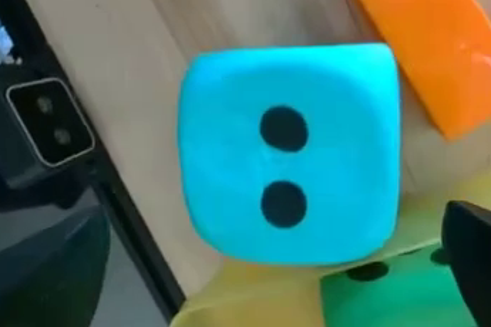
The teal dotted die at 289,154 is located 5.7 cm from the end effector's fingertips.
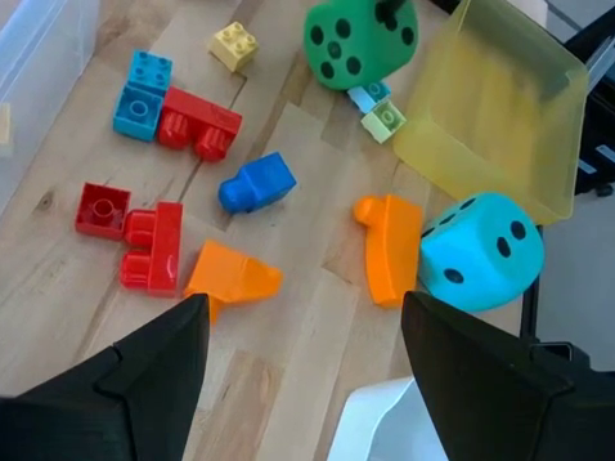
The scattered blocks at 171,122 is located 25.8 cm from the end effector's fingertips.
